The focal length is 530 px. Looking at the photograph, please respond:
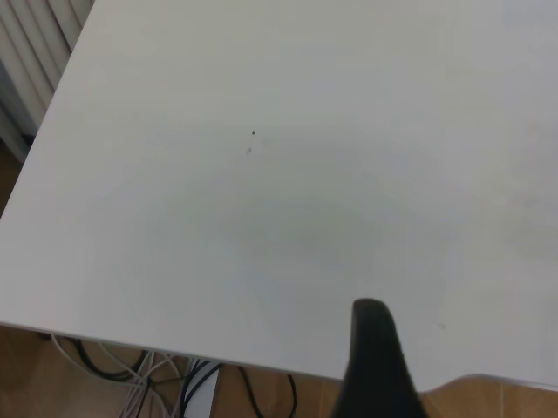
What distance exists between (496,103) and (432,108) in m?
0.07

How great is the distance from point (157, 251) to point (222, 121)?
161 millimetres

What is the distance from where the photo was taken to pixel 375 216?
0.53 meters

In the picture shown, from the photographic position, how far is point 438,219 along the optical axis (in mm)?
533

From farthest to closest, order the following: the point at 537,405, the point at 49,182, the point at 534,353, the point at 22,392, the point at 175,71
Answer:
the point at 22,392 → the point at 537,405 → the point at 175,71 → the point at 49,182 → the point at 534,353

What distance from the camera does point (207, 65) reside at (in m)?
0.61

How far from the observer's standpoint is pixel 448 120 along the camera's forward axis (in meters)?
0.58

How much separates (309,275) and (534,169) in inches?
10.35

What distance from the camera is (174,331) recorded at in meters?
0.48

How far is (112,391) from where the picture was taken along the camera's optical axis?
1621mm

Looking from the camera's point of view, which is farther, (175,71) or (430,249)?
(175,71)

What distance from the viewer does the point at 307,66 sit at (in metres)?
0.61

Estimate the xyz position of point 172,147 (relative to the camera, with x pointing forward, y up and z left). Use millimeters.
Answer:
(563, 72, 119)

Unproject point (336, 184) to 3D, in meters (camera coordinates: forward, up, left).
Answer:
(0.548, 0.032, -0.054)

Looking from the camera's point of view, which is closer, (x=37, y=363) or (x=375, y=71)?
(x=375, y=71)

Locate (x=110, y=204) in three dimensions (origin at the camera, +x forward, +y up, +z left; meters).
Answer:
(0.534, 0.011, 0.174)

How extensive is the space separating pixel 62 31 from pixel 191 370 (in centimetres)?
102.6

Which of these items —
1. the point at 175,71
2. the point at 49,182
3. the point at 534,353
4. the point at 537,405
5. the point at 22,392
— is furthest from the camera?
the point at 22,392

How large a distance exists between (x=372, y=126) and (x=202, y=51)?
0.21 meters

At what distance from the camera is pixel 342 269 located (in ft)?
1.67

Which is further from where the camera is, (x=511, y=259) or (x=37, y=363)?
(x=37, y=363)

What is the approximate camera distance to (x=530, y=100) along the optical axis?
0.60m

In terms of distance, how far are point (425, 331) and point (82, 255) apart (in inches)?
12.88
